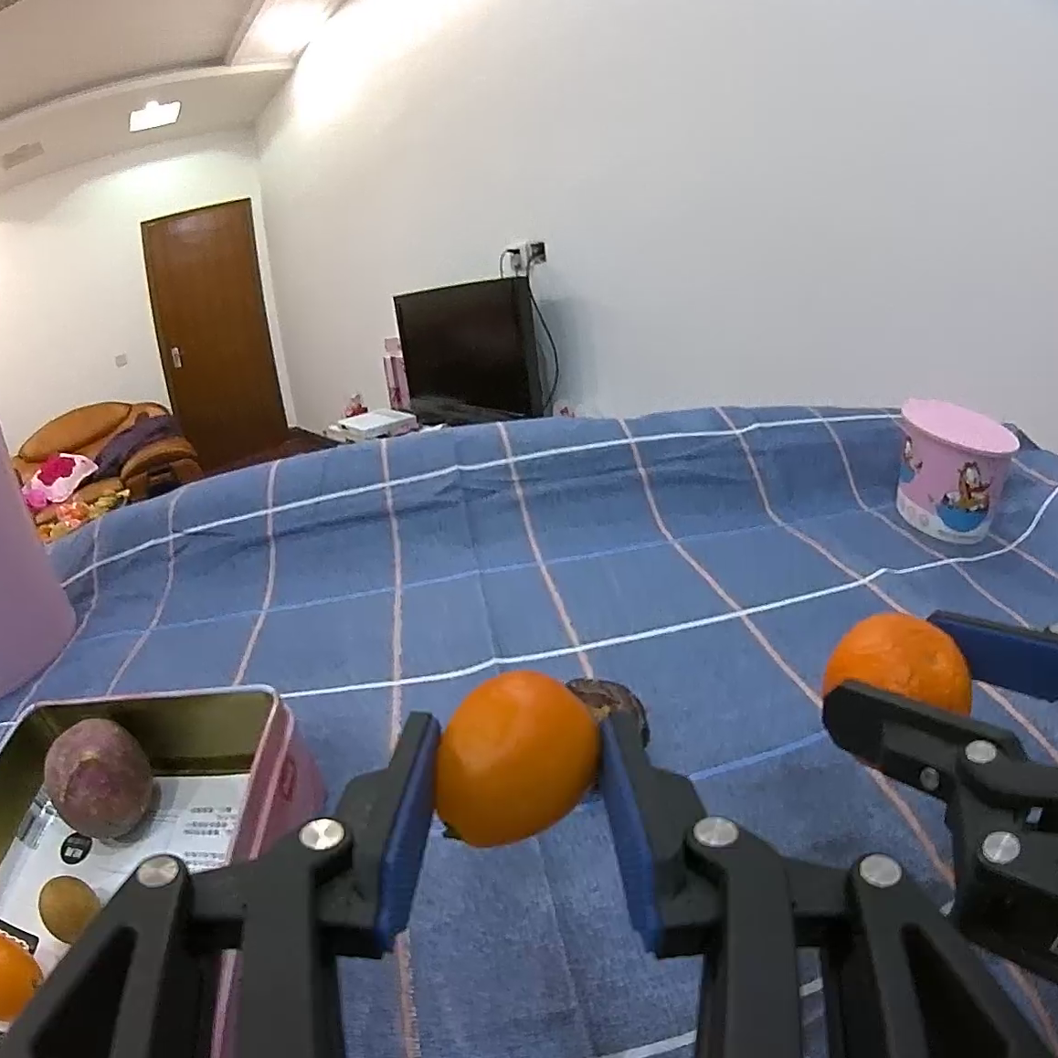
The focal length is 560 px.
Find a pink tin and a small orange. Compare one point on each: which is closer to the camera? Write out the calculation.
Pink tin: pixel (957, 454), depth ≈ 28.8 cm
Small orange: pixel (522, 743), depth ≈ 10.6 cm
Comparison: 10.6 < 28.8
Answer: small orange
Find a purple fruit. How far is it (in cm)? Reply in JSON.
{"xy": [95, 776], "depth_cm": 15.5}
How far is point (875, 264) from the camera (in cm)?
77.0
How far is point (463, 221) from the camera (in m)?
1.665
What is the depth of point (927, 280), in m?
0.699
